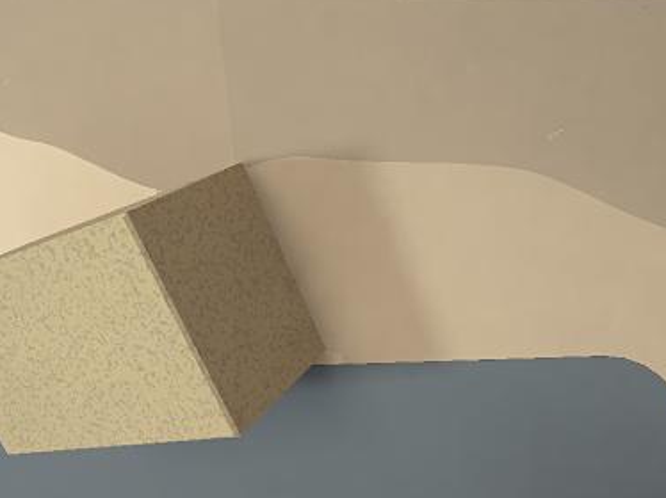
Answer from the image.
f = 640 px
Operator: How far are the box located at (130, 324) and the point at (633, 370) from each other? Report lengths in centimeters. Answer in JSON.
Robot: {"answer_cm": 11.1}
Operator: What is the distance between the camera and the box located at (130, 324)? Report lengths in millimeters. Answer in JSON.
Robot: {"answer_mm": 145}
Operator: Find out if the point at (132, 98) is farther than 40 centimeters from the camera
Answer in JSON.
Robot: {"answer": false}
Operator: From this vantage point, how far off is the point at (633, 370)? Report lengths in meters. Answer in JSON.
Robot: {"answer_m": 0.134}
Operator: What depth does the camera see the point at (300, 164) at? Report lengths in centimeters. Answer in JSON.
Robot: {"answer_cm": 15.7}
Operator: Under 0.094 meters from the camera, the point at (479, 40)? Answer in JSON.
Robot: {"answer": false}
